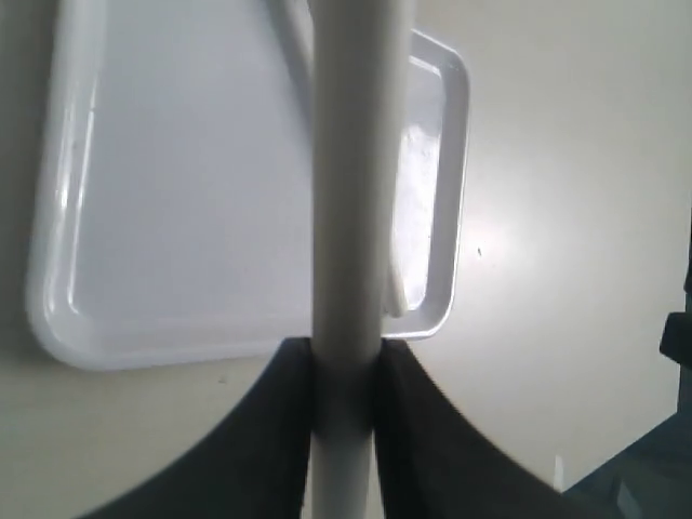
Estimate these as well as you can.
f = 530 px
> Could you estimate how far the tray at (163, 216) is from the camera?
23.2 cm.
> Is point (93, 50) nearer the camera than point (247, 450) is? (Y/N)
N.
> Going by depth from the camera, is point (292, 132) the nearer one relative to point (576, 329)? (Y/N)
Y.
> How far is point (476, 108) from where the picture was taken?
39.0 cm.
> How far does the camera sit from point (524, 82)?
43.5 cm.
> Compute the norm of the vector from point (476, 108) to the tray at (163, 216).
25.0 cm.
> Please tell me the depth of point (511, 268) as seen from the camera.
43.3 cm.
